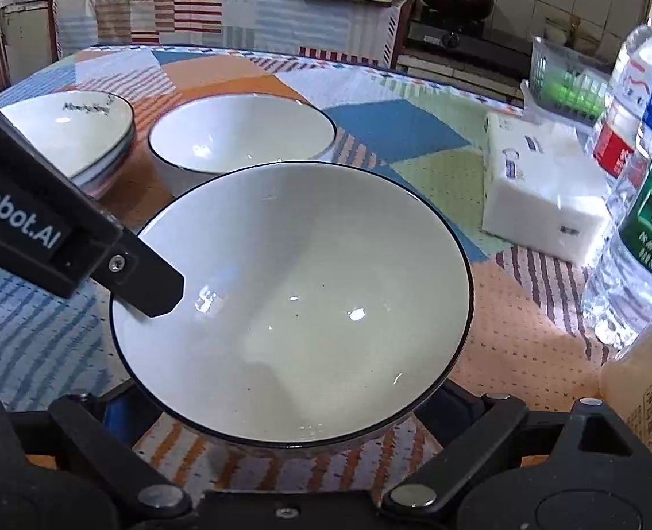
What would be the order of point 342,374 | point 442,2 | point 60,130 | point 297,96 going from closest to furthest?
point 342,374
point 60,130
point 297,96
point 442,2

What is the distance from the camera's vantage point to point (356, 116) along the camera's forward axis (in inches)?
16.93

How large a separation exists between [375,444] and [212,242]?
11.0cm

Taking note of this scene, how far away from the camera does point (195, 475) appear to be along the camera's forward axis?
15.6 centimetres

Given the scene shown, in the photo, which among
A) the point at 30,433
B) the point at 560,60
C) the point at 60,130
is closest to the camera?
the point at 30,433

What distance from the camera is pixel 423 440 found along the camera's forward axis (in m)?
0.179

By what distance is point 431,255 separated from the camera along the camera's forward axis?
0.457 ft

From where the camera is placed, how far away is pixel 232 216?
0.523ft

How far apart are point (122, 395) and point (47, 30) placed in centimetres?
188.6

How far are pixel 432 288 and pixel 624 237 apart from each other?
0.538 feet

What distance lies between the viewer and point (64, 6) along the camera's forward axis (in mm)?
1208

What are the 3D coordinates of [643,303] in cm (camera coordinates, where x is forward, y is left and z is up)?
(20.1, -18.8, -2.0)

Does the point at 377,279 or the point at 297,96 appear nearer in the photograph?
the point at 377,279

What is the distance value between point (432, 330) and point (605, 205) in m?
0.223

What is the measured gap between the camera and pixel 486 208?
0.964 ft

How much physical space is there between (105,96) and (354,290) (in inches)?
11.68

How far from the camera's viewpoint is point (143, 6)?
1193mm

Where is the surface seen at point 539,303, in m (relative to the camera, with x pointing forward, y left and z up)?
(0.255, -0.140, -0.024)

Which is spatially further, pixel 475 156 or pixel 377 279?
pixel 475 156

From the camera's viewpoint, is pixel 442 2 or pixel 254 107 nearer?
pixel 254 107

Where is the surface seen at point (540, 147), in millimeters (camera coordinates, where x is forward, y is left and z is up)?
(305, -173, 94)

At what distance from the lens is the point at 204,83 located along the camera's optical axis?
47.0 centimetres

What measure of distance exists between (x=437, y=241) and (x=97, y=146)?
27.5 cm
